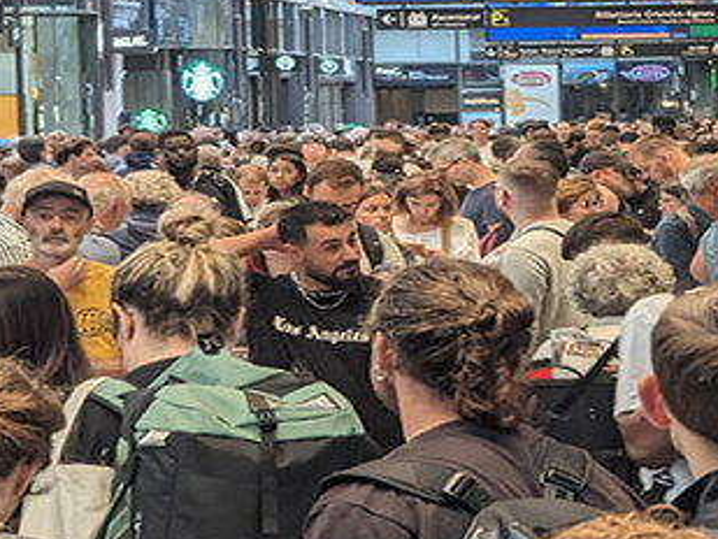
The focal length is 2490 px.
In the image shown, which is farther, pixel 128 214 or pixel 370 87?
pixel 370 87

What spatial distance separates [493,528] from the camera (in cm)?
342

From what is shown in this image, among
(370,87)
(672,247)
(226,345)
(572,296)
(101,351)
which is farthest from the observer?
(370,87)

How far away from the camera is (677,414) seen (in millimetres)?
3219

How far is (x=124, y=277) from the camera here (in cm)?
526

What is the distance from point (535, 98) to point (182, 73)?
1167 centimetres

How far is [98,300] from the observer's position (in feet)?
25.3

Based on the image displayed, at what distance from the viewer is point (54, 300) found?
18.0 feet

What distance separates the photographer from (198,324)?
5.12 meters

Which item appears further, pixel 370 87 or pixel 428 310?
pixel 370 87

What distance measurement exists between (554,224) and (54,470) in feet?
14.9

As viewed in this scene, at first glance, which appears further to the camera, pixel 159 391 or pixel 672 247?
pixel 672 247

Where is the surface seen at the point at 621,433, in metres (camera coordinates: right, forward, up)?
(0.55, 5.20, -0.34)

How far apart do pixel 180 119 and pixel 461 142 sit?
29596 mm

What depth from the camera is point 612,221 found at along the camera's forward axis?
7733 mm

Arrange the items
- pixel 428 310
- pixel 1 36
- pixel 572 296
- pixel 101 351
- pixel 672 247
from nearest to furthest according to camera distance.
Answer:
pixel 428 310
pixel 572 296
pixel 101 351
pixel 672 247
pixel 1 36

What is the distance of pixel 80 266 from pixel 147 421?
331cm

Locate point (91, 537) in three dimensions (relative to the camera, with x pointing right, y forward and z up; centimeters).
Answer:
(-48, 449, -48)

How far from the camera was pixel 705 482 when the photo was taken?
3165mm

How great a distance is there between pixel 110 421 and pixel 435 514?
130 cm

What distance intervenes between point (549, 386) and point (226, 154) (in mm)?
19050

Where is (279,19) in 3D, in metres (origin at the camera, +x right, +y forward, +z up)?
(-1.60, 50.51, 5.06)

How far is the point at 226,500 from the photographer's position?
175 inches
